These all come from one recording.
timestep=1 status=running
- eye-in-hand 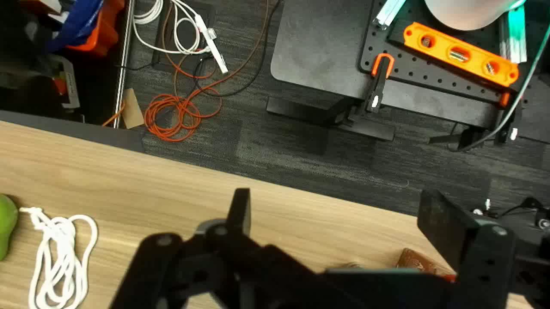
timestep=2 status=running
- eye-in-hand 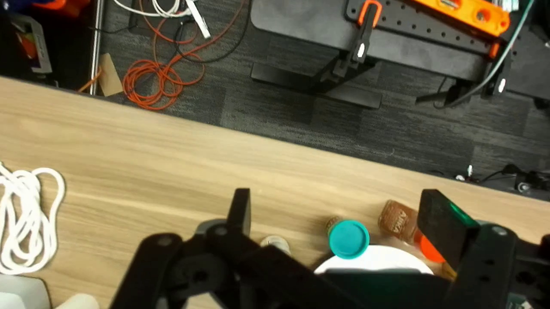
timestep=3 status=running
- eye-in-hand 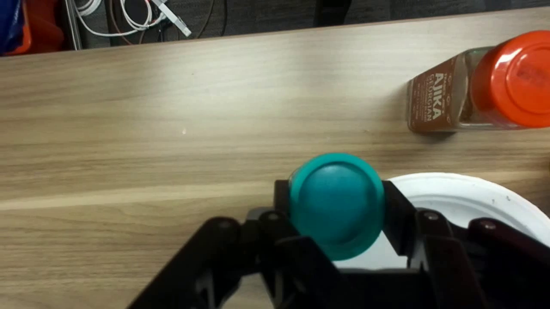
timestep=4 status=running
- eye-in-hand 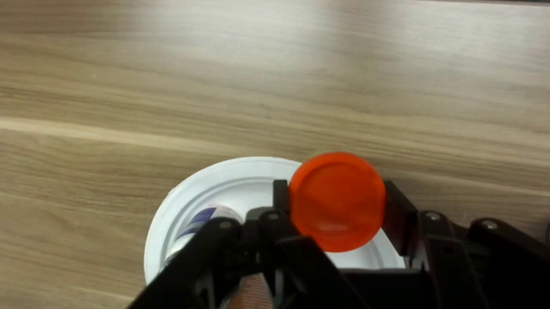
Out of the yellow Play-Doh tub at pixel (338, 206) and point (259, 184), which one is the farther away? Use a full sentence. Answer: Out of the yellow Play-Doh tub at pixel (338, 206) and point (259, 184), the one further from the camera is point (259, 184).
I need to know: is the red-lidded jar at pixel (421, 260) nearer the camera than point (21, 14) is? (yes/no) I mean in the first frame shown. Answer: Yes.
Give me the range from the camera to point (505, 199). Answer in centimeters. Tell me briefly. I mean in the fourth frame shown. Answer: The distance from the camera to point (505, 199) is 23.8 cm.
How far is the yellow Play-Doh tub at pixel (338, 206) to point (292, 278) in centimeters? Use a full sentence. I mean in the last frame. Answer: As the crow flies, the yellow Play-Doh tub at pixel (338, 206) to point (292, 278) is 7.5 cm.
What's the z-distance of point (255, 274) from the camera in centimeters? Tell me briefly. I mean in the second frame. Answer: Point (255, 274) has a depth from the camera of 8.7 cm.
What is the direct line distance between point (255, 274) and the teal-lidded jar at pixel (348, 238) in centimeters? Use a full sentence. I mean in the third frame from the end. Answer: Point (255, 274) and the teal-lidded jar at pixel (348, 238) are 32.6 cm apart.
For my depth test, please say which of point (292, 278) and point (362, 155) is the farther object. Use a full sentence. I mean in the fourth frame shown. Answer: Comparing point (362, 155) and point (292, 278), the more distant object is point (362, 155).
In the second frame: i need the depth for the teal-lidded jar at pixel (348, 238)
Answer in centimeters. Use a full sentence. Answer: The scene depth at the teal-lidded jar at pixel (348, 238) is 39.0 cm.
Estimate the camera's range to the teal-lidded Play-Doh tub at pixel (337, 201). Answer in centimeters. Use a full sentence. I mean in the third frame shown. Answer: As far as I can tell, the teal-lidded Play-Doh tub at pixel (337, 201) is 15.6 cm from the camera.
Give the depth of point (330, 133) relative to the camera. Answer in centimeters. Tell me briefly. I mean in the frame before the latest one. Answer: The picture puts point (330, 133) at a depth of 25.4 cm.
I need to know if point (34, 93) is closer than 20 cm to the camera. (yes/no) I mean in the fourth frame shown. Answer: No.
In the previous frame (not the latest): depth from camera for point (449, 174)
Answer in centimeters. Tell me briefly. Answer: The camera is separated from point (449, 174) by 22.3 cm.
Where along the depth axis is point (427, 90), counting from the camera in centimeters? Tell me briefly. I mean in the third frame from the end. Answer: The picture puts point (427, 90) at a depth of 156.6 cm.
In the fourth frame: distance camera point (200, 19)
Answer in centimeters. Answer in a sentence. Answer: The distance between the camera and point (200, 19) comes out to 24.7 cm.
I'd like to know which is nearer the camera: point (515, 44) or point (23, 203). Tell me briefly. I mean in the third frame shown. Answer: Depth-wise, of point (515, 44) and point (23, 203), the nearer is point (515, 44).
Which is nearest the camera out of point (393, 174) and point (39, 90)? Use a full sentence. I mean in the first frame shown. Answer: In the comparison between point (393, 174) and point (39, 90), the closer to the camera is point (39, 90).
